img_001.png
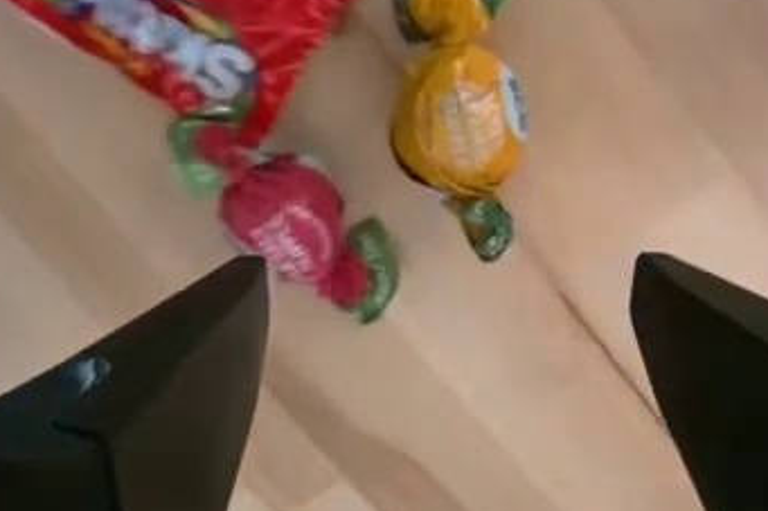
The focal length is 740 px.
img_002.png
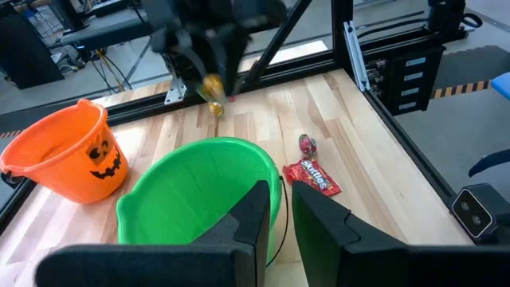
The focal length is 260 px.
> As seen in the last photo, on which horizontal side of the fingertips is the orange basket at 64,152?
left
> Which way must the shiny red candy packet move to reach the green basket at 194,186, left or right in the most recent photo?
left
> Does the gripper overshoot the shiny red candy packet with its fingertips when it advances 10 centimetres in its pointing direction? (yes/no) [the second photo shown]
no
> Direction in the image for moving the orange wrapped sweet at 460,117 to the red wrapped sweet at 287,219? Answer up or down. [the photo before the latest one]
down
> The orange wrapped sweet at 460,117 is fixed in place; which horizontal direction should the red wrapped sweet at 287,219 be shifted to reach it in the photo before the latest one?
right
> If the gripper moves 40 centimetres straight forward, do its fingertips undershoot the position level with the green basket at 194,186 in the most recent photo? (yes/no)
no
